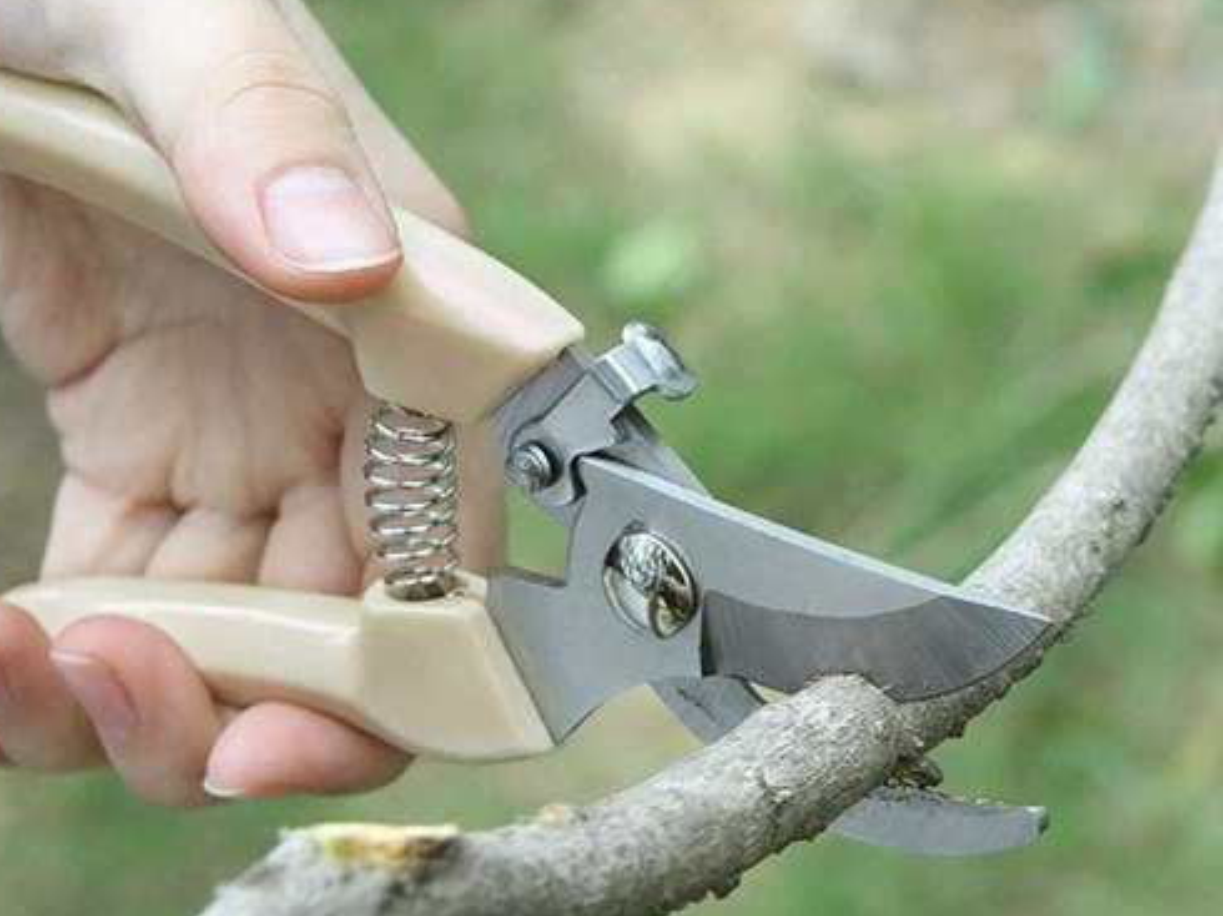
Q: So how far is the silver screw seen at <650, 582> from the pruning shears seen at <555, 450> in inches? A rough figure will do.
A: 1 in.
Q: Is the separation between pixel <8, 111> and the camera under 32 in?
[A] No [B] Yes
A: B
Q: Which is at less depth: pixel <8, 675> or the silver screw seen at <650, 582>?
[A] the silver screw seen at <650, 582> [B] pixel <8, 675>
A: A
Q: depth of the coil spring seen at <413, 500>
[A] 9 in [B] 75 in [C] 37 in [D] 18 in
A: D
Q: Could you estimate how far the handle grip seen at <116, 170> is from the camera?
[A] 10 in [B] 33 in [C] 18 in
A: C
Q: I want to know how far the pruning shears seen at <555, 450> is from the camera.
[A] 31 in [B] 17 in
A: B
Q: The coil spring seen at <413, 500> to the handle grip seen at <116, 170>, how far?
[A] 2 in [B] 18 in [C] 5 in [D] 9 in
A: A
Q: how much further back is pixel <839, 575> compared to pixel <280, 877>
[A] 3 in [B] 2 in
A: A
